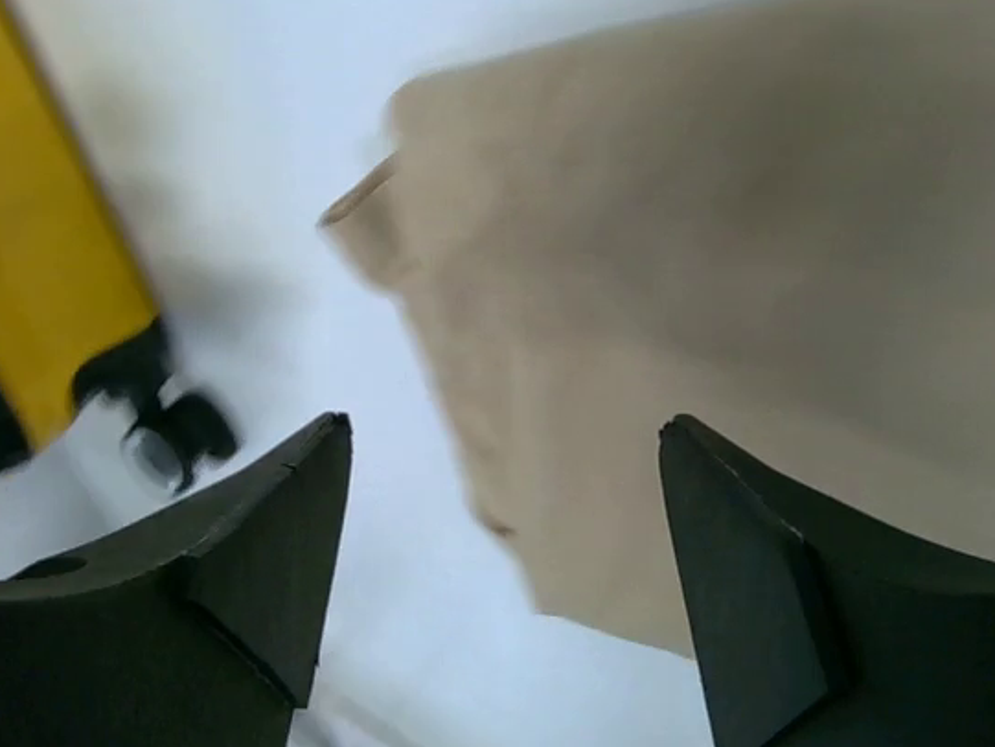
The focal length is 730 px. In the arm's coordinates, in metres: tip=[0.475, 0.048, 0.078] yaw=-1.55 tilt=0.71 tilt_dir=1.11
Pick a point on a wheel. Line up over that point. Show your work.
Wheel: at (175, 435)
Where the gripper would land: (689, 269)
Offset right in the picture ≈ -0.304 m
Offset up in the picture ≈ -0.197 m
Picture right, in the arm's axes = (cos(yaw), sin(yaw)) = (cos(-1.55), sin(-1.55)) = (0.021, -1.000)
Picture up, in the arm's axes = (-sin(yaw), cos(yaw)) = (1.000, 0.021)
Move = offset right · picture right + offset up · picture up = -0.304 · (0.021, -1.000) + (-0.197) · (1.000, 0.021) = (-0.203, 0.300) m
New position = tip + move = (0.475, 0.048) + (-0.203, 0.300) = (0.272, 0.348) m
Length of the move = √((-0.203)² + 0.300²) = 0.362 m
Lined up to begin with (within 0.02 m)? 0.362 ≥ 0.02, so no
